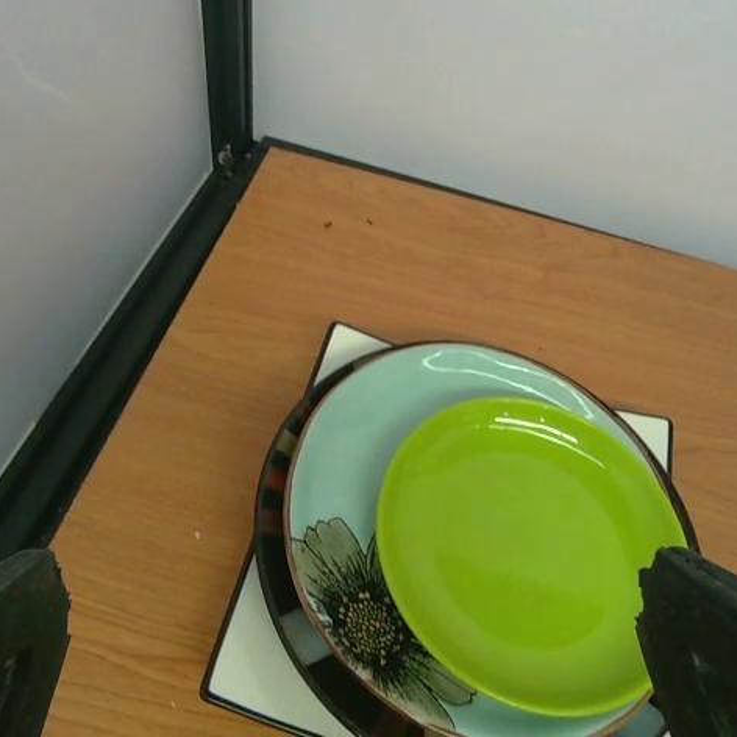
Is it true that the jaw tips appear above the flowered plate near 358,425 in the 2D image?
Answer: no
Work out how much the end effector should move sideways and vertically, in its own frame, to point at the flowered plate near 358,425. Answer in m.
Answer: 0.005 m right; 0.093 m down
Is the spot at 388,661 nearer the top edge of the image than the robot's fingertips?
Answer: no
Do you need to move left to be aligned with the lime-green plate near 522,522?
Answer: no
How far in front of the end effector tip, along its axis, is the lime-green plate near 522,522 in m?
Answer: 0.176 m
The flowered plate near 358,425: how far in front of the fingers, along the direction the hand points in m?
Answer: 0.209 m
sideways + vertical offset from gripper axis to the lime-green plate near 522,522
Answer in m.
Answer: 0.088 m right; 0.130 m down
